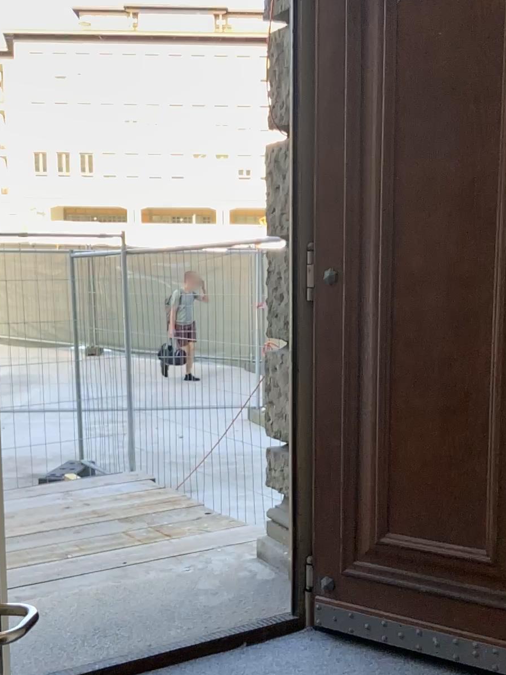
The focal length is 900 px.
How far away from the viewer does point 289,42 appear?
146 inches

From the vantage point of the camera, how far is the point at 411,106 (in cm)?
332

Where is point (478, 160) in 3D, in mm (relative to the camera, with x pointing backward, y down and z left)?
(-3182, -622, -799)

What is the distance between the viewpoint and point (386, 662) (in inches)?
135

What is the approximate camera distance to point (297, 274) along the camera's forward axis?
374 centimetres

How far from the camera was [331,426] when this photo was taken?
368 cm

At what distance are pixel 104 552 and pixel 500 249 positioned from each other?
272 cm

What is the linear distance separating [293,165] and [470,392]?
47.4 inches

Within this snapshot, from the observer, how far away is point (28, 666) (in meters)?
3.34

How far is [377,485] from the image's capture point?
3496 mm

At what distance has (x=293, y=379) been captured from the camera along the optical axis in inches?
150

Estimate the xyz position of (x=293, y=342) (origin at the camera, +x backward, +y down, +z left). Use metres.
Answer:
(-3.81, 0.02, -0.17)

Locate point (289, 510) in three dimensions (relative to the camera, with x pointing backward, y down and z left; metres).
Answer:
(-3.88, 0.76, -0.16)

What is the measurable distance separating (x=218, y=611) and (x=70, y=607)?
649 mm

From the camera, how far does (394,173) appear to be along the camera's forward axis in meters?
3.37
